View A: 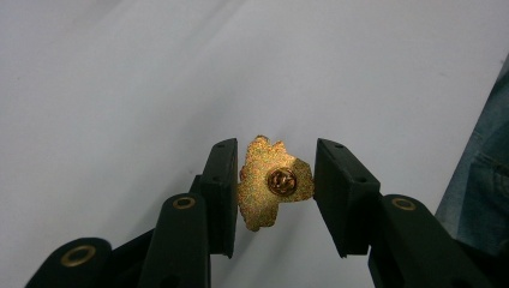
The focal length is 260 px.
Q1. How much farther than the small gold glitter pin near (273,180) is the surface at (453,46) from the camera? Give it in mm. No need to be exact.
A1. 93 millimeters.

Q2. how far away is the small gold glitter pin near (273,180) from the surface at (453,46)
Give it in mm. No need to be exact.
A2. 182 millimeters.

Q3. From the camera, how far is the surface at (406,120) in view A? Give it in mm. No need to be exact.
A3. 164 millimeters.

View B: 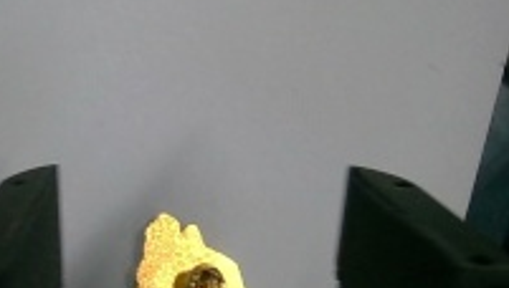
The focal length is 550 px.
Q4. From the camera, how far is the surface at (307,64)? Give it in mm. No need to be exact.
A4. 199 millimeters.

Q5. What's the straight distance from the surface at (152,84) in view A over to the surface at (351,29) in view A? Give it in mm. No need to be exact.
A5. 141 millimeters.

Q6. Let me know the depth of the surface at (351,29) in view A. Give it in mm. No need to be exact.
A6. 182 millimeters.

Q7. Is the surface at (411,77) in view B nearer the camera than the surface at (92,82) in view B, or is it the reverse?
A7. The surface at (92,82) in view B.

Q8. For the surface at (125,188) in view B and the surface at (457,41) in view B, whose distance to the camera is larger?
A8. The surface at (457,41) in view B.

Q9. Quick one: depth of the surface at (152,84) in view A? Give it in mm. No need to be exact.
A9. 164 millimeters.

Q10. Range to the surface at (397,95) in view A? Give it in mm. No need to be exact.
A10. 169 millimeters.

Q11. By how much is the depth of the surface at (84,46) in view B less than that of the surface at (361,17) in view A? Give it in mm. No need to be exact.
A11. 31 millimeters.

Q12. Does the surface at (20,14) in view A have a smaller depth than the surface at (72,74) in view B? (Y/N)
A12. N.

